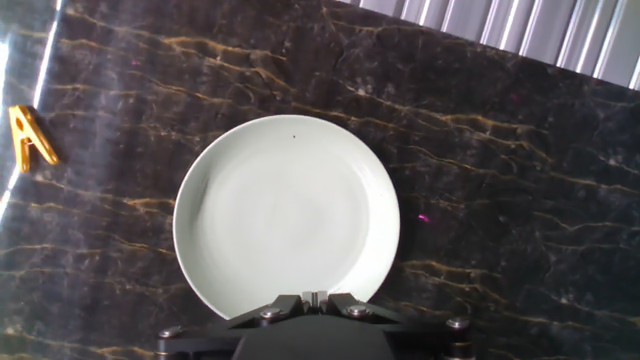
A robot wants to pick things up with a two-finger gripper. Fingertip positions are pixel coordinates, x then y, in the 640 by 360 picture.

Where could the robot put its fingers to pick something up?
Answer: [[5, 142], [58, 129]]

